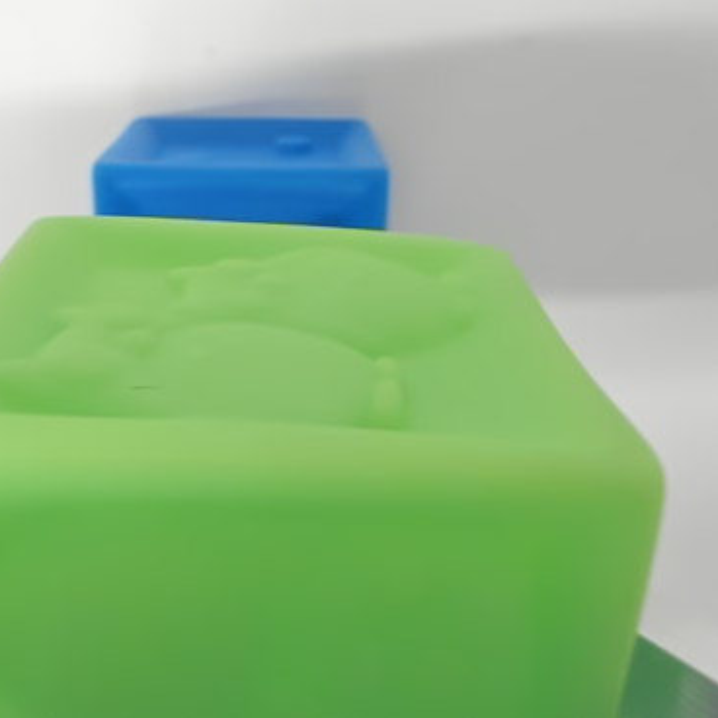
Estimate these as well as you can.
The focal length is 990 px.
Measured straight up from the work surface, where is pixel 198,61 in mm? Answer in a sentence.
Measured up from the work surface, pixel 198,61 is at 0 mm.
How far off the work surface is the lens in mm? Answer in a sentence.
The lens's height over the work surface is 225 mm.
